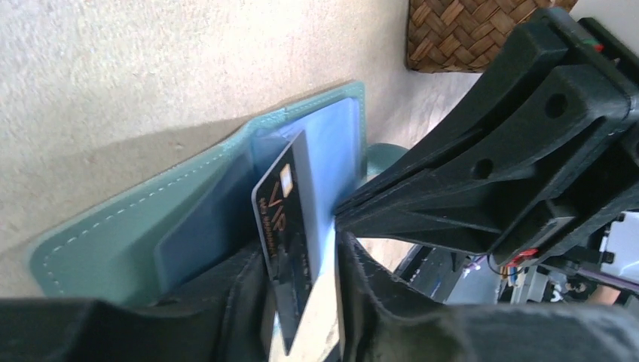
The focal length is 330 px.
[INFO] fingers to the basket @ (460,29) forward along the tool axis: 0.116 m
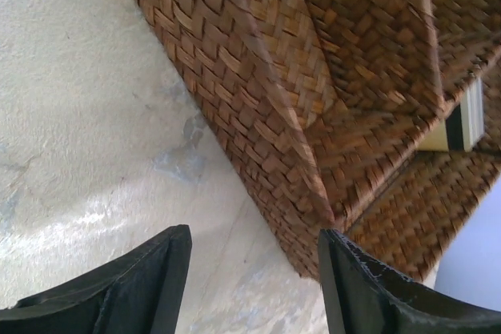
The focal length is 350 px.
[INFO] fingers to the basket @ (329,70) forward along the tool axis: 0.128 m
